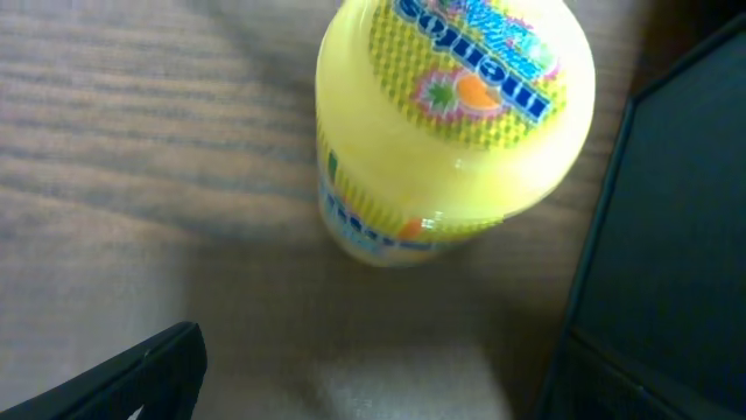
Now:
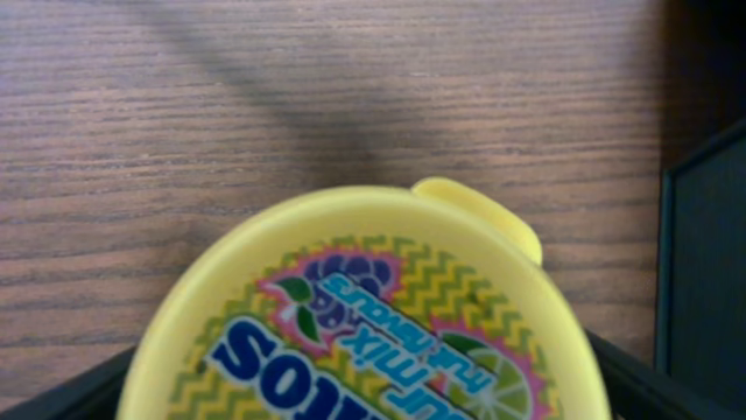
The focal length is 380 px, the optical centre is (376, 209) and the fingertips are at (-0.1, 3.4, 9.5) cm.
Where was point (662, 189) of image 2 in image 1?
[627, 117]
